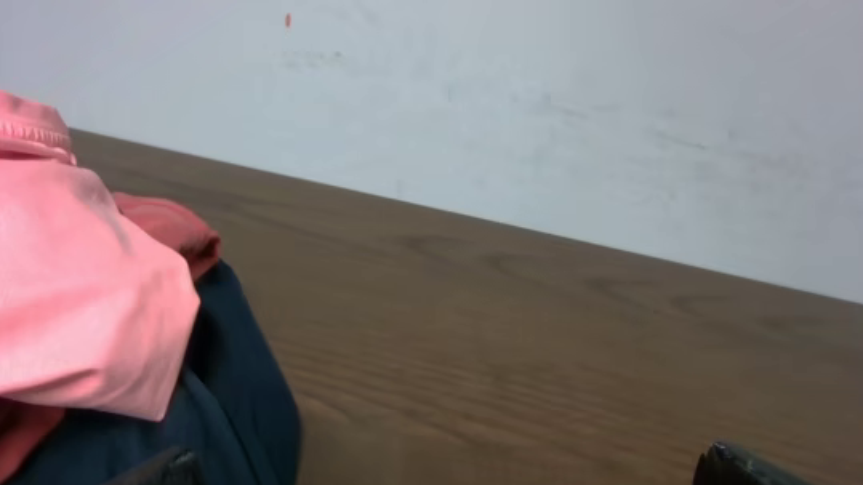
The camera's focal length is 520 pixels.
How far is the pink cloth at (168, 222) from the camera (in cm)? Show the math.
Actual size ≈ 5.9 cm
Endpoints: (140, 197), (214, 263)
Size in the image = √((214 − 140)² + (263 − 197)²) = 99 px
Depth = focal length × actual size ÷ size in the image = 520 × 5.9 ÷ 99 = 31.0 cm
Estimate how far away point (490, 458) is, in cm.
31.6
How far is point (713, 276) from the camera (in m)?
0.620
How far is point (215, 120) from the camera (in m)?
0.574
